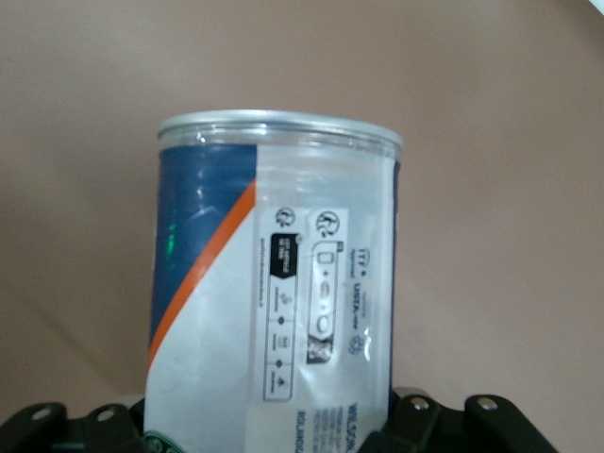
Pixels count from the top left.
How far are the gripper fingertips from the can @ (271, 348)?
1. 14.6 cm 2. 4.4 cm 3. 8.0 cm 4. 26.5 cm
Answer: 3. 8.0 cm
